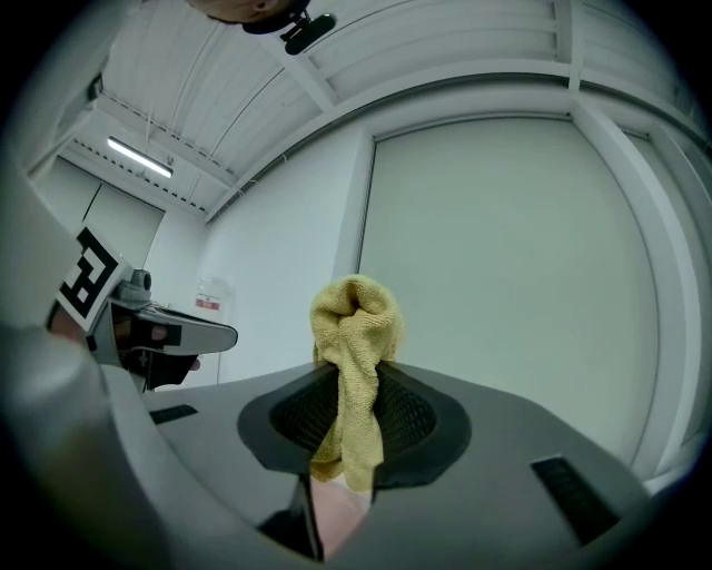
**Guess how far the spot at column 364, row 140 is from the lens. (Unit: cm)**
Its depth is about 101.3 cm.

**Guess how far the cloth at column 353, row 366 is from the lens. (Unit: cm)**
Its depth is about 9.8 cm.

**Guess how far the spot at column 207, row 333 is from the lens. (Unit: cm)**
Its depth is about 12.0 cm.

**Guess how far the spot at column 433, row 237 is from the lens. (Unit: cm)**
Its depth is about 72.8 cm.

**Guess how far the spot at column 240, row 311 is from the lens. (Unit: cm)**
Its depth is about 111.3 cm.

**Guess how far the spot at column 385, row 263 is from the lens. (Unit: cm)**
Its depth is about 81.5 cm.

